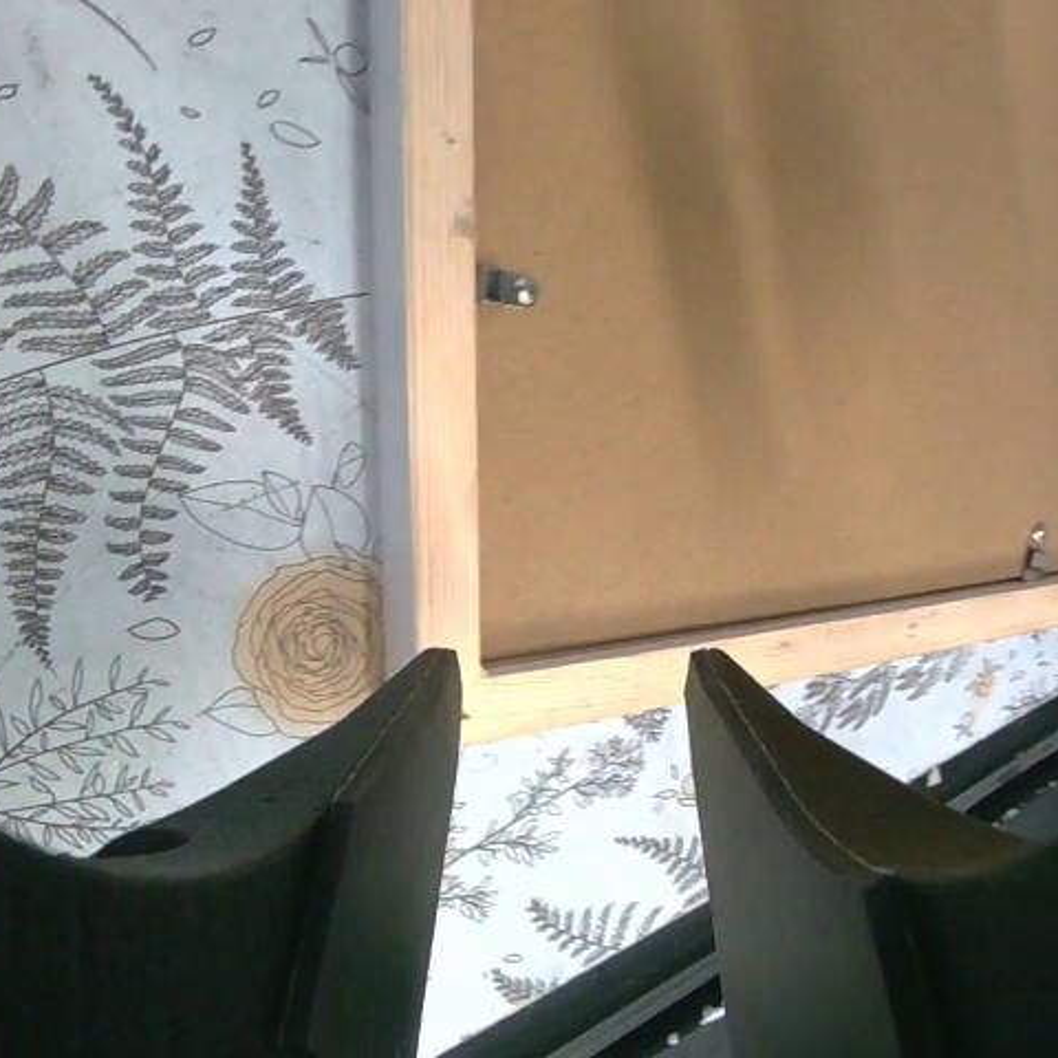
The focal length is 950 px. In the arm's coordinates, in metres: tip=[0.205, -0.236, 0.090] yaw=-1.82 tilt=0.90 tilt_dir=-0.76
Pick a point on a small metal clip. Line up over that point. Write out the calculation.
Small metal clip: pixel (505, 287)
Where the gripper would land: (426, 595)
Gap right in the picture ~ 0.022 m
Gap up in the picture ~ 0.067 m
Picture right, in the arm's axes = (cos(yaw), sin(yaw)) = (cos(-1.82), sin(-1.82)) = (-0.247, -0.969)
Picture up, in the arm's axes = (-sin(yaw), cos(yaw)) = (0.969, -0.247)
Move = gap right * picture right + gap up * picture up = 0.022 * (-0.247, -0.969) + 0.067 * (0.969, -0.247) = (0.059, -0.038) m
Target = tip + move = (0.205, -0.236) + (0.059, -0.038) = (0.264, -0.274) m
Length of the move = sqrt(0.059**2 + (-0.038)**2) = 0.070 m
Lined up to begin with (within 0.02 m)? 0.070 >= 0.02, so no
